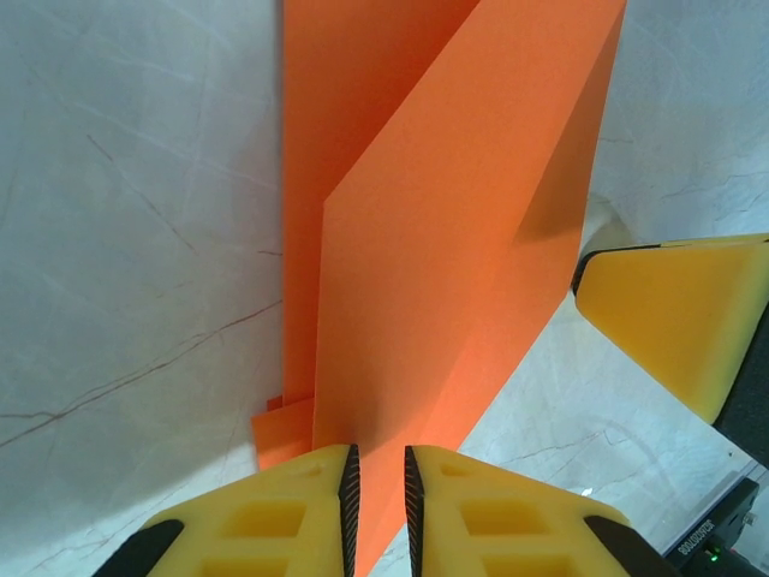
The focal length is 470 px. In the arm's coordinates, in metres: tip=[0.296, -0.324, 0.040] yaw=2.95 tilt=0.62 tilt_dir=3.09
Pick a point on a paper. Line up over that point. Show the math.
Paper: at (445, 241)
Where the gripper would land: (349, 437)
Offset right in the image ~ 0.028 m
Offset up in the image ~ 0.039 m
Image right, in the arm's axes = (cos(yaw), sin(yaw)) = (cos(2.95), sin(2.95)) = (-0.982, 0.190)
Image up, in the arm's axes = (-sin(yaw), cos(yaw)) = (-0.190, -0.982)
Move = offset right * image right + offset up * image up = 0.028 * (-0.982, 0.190) + 0.039 * (-0.190, -0.982) = (-0.035, -0.033) m
Goal = tip + move = (0.296, -0.324) + (-0.035, -0.033) = (0.261, -0.357) m
Distance to move = sqrt((-0.035)**2 + (-0.033)**2) = 0.048 m
Lined up already (within 0.02 m)? 0.048 >= 0.02, so no
